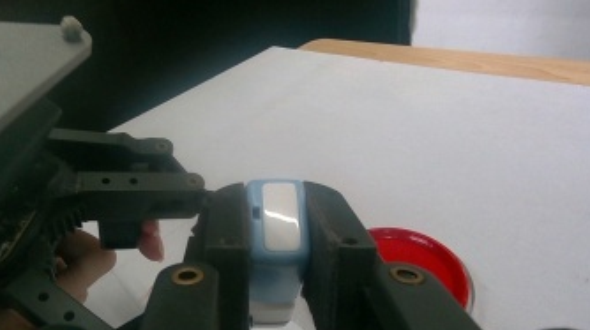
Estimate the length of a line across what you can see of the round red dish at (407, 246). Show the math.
Real span ≈ 6.2 cm
Opposite edges: (373, 228), (473, 288)
Apparent span = √((473 - 373)² + (288 - 228)²) = 117 px
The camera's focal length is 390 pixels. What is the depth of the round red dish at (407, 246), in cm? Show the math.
Depth = focal length × real span / apparent span = 390 × 6.2 / 117 = 20.7 cm
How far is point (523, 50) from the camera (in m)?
1.365
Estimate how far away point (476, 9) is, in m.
1.377
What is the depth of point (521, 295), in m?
0.196
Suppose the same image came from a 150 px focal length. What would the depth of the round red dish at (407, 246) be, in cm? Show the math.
Depth = focal length × real span / apparent span = 150 × 6.2 / 117 = 7.9 cm
